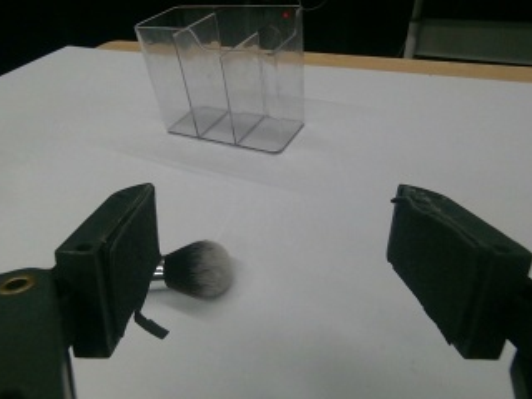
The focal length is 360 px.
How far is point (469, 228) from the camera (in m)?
0.07
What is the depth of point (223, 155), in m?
0.32
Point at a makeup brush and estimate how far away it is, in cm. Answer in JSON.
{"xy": [193, 270], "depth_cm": 19.3}
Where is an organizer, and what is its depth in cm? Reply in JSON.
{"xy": [223, 50], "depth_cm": 26.3}
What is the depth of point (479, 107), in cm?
32.3
